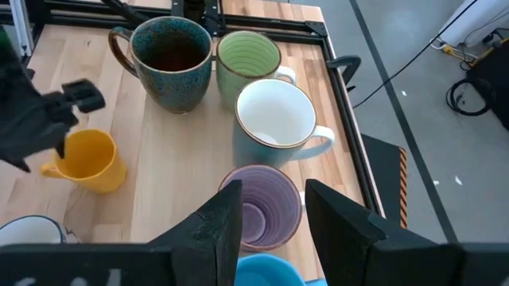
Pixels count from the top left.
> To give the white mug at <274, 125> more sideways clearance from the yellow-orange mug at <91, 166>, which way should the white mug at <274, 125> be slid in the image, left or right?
right
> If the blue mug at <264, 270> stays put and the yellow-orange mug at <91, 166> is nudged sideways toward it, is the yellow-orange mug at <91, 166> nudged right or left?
right
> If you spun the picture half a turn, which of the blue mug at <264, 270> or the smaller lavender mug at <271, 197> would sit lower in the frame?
the smaller lavender mug
